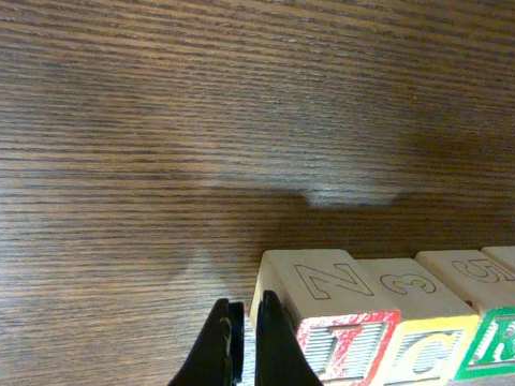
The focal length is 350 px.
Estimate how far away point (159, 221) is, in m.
0.099
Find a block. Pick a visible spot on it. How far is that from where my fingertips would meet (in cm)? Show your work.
Where the fingertips would meet: pixel (234, 316), depth ≈ 9.5 cm
Block: pixel (340, 310), depth ≈ 8.8 cm
Forward = object depth - fingertip depth = 8.8 - 9.5 = -0.7 cm
Right of the fingertips ≈ 2.7 cm
Down from the fingertips ≈ -0.4 cm
Straight-line distance = sqrt(forward^2 + right^2 + down^2) = sqrt((-0.7)^2 + 2.7^2 + (-0.4)^2) = 2.8 cm
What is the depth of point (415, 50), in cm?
9.7
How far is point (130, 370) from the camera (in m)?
0.118
